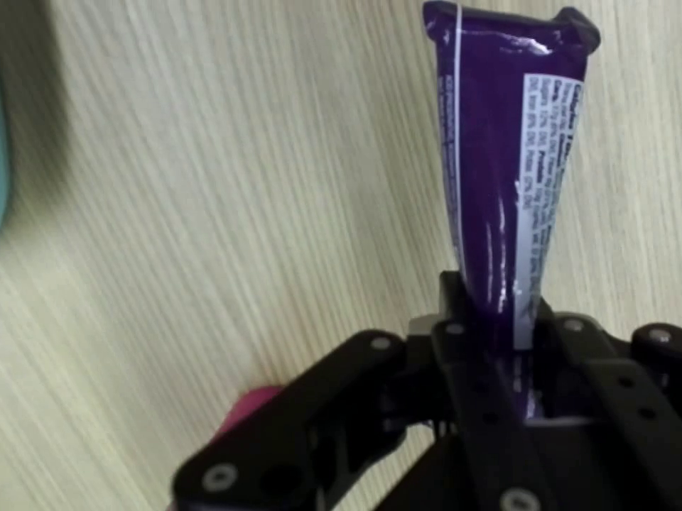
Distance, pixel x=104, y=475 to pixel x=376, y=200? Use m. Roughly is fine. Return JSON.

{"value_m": 0.23}

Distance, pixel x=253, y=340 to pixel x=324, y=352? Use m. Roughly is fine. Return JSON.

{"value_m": 0.04}

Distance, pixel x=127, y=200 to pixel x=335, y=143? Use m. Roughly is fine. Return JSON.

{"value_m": 0.10}

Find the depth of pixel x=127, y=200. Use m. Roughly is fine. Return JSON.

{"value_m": 0.24}

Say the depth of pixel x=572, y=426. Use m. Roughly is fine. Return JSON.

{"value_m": 0.09}

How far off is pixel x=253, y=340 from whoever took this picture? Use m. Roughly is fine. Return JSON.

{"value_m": 0.26}

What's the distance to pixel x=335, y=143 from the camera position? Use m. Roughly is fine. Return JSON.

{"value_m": 0.22}

